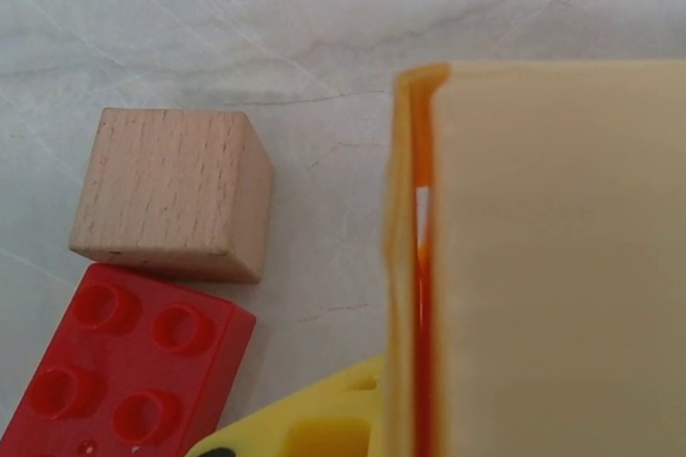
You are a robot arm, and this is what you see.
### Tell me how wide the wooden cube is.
approximately 0.038 m

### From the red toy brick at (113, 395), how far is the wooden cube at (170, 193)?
approximately 0.038 m

